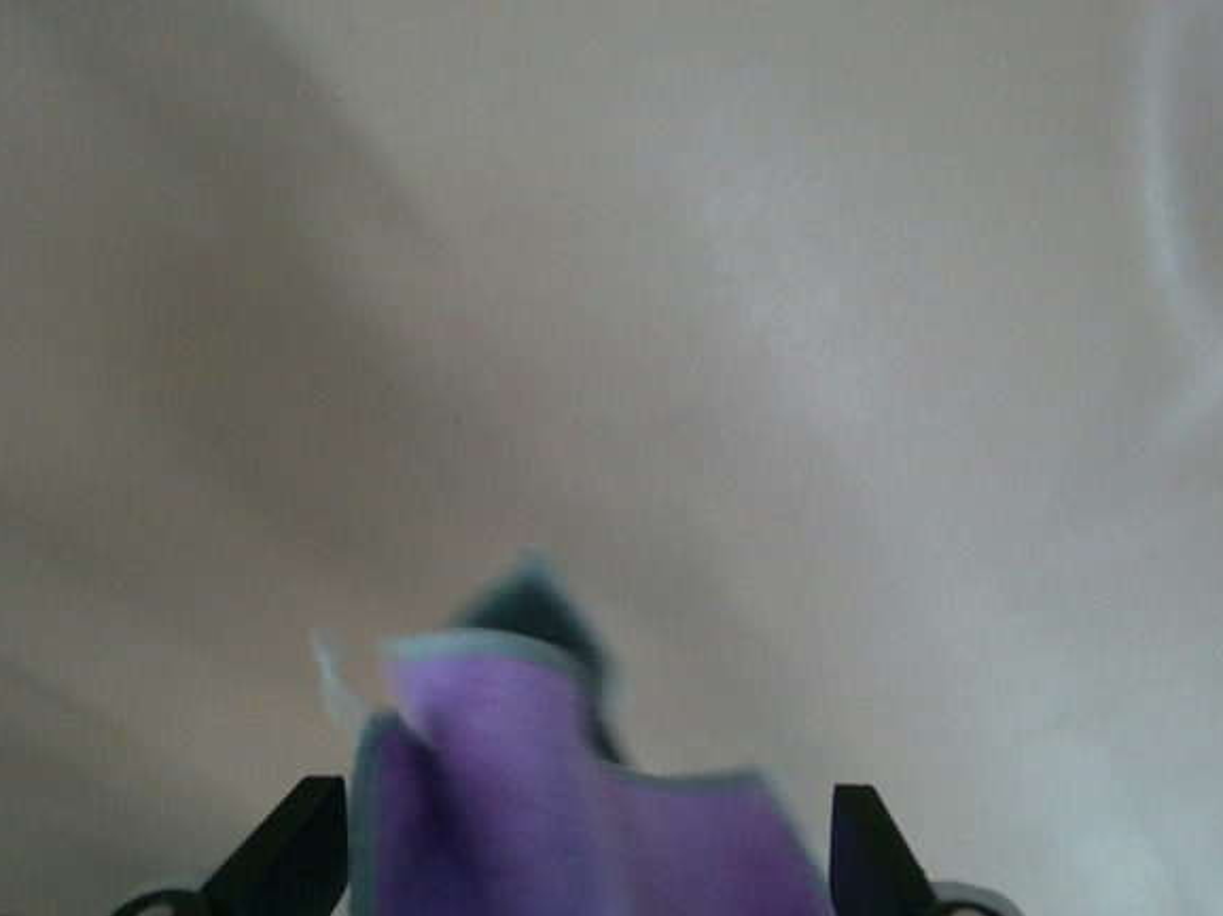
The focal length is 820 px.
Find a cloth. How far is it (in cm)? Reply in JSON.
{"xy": [535, 878], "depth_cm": 14.4}
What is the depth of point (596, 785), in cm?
15.8
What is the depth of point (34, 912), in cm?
65.2
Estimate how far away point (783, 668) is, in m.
0.63
